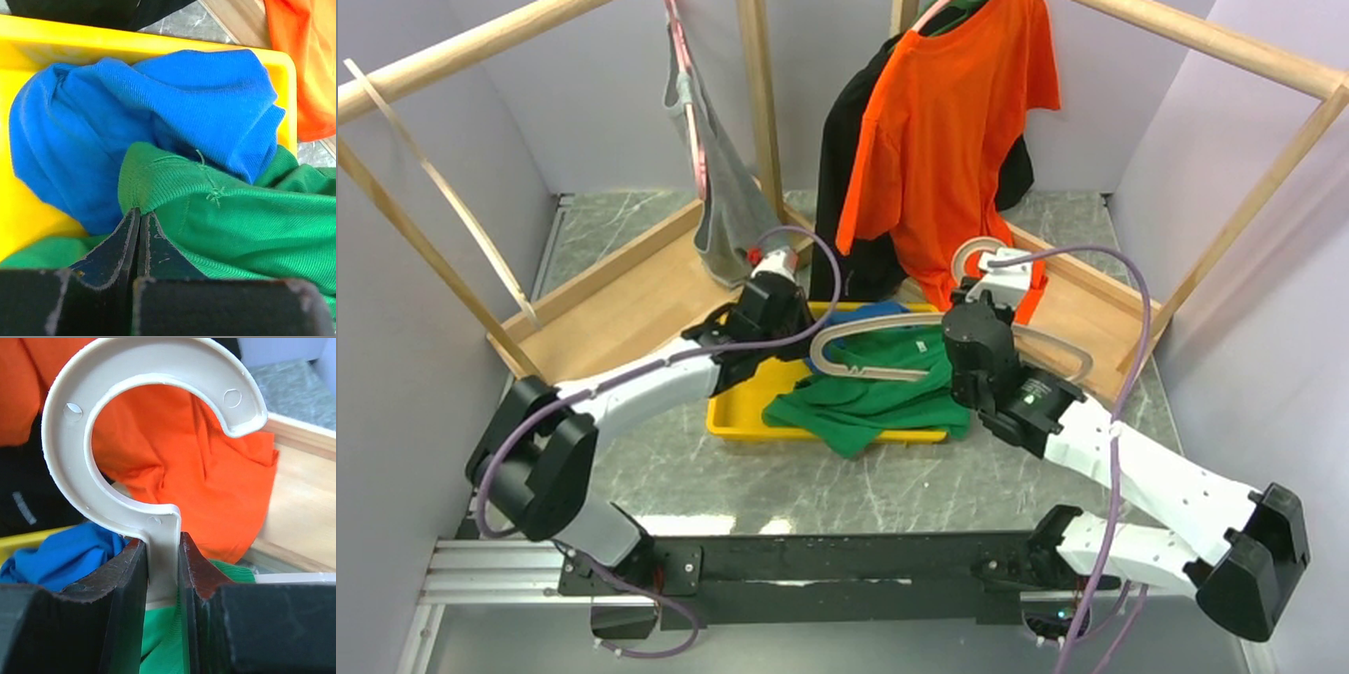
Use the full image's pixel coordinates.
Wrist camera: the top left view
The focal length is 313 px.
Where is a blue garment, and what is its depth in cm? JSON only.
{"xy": [141, 114], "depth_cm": 20.8}
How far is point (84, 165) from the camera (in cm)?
22.2
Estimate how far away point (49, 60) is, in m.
0.199
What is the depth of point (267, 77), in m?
0.219
